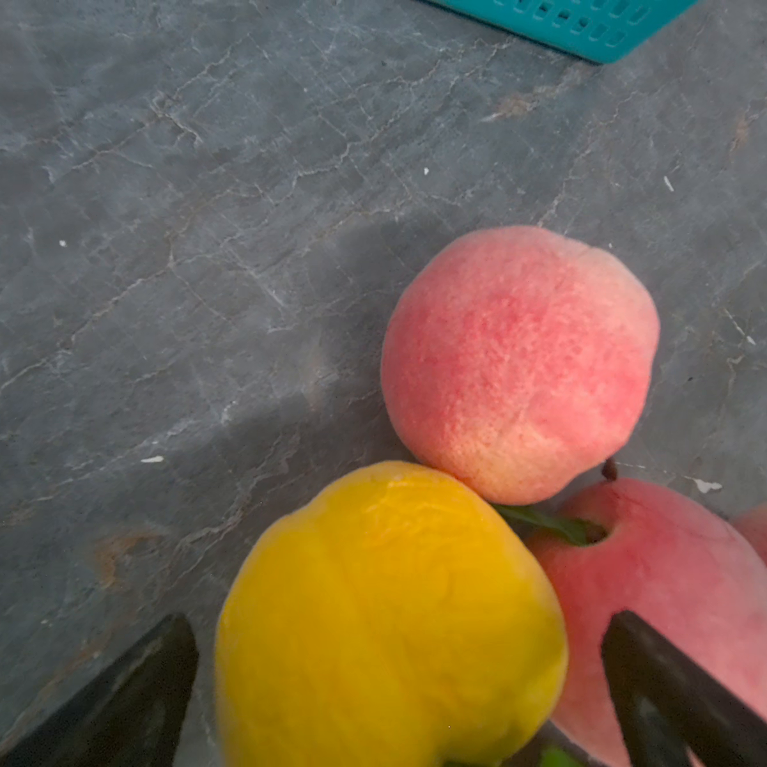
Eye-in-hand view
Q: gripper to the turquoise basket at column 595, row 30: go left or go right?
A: right
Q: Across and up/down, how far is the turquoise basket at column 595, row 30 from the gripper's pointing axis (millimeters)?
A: right by 100 millimeters, then up by 141 millimeters
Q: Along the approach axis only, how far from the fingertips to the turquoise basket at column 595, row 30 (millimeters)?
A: 207 millimeters
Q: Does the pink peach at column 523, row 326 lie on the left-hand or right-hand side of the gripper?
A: right
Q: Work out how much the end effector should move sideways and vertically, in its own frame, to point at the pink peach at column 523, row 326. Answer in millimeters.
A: right by 29 millimeters, then up by 55 millimeters
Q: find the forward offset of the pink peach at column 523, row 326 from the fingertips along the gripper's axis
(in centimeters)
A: 3.2 centimeters
